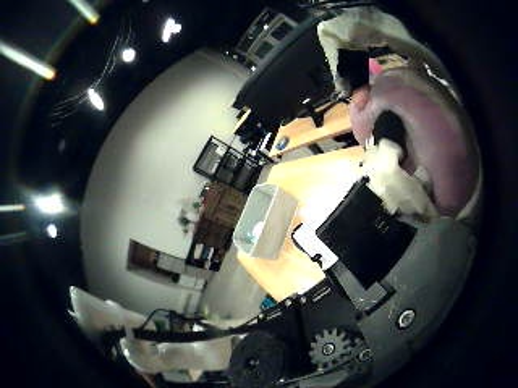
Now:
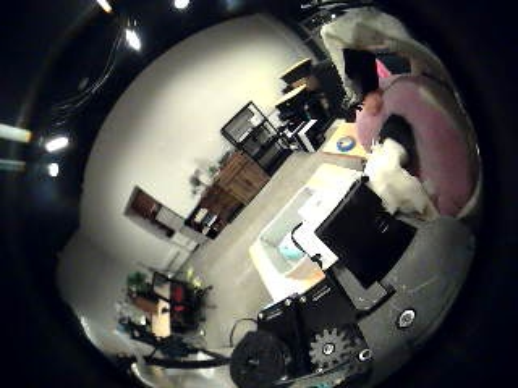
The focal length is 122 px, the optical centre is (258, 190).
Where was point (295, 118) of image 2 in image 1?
[254, 137]
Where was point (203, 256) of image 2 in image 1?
[213, 290]
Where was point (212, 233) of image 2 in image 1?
[215, 265]
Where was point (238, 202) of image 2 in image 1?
[229, 229]
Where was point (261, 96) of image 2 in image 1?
[219, 128]
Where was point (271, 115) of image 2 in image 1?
[233, 142]
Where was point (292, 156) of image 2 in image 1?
[263, 170]
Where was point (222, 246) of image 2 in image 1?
[227, 274]
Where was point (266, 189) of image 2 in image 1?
[249, 208]
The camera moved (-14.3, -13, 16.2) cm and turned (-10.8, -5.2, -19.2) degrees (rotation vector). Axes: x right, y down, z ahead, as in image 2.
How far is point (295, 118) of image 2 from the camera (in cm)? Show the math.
Match in image 1: (254, 137)
Lens distortion: too large to triangulate
Depth ≈ 234.3 cm
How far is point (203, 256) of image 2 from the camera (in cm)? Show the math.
Match in image 1: (213, 290)
Lens distortion: too large to triangulate
Depth ≈ 255.3 cm
